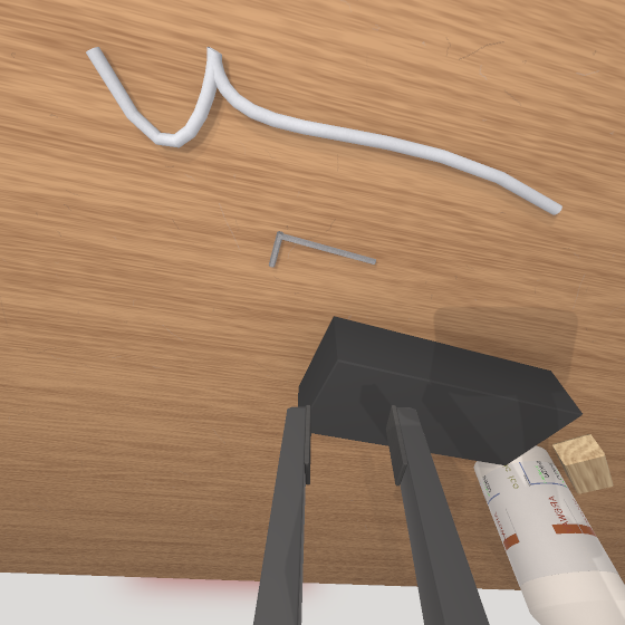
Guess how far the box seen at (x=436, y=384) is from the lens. approximately 18.2 cm
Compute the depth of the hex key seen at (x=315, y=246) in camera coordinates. approximately 16.3 cm
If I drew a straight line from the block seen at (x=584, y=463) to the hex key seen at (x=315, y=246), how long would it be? approximately 30.9 cm
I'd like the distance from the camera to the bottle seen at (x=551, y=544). approximately 24.4 cm
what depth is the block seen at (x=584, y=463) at approximately 28.2 cm
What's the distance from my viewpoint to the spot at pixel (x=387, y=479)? approximately 34.2 cm
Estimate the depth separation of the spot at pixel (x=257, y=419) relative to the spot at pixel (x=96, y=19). approximately 15.6 cm
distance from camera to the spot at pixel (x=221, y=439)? approximately 28.7 cm
